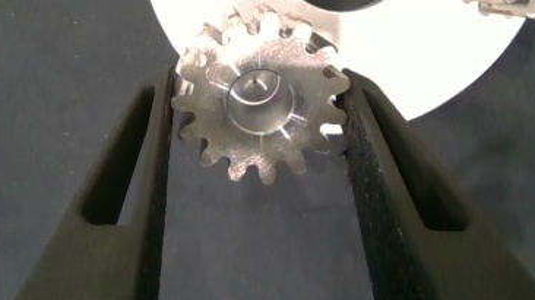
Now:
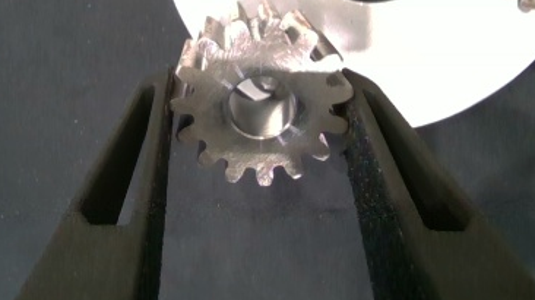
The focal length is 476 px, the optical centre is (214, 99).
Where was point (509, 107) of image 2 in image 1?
[476, 104]
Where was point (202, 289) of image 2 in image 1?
[194, 290]
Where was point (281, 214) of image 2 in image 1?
[267, 214]
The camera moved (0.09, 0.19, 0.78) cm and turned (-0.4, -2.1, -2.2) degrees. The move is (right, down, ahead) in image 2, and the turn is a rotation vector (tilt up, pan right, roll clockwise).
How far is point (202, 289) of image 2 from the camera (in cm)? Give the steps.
In image 1: (194, 290)
Lens distortion: small
With the camera's turn undone = (194, 290) rotated by (0.4, 2.1, 2.2) degrees = (204, 285)
Shift in y = 285 − 289 = -4 px, too small to triangulate
Depth ≈ 19.3 cm
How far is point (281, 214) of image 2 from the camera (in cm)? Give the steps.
In image 1: (267, 214)
Lens distortion: small
With the camera's turn undone = (267, 214) rotated by (0.4, 2.1, 2.2) degrees = (280, 213)
Shift in x = 280 − 281 = -1 px, too small to triangulate
Depth ≈ 18.3 cm
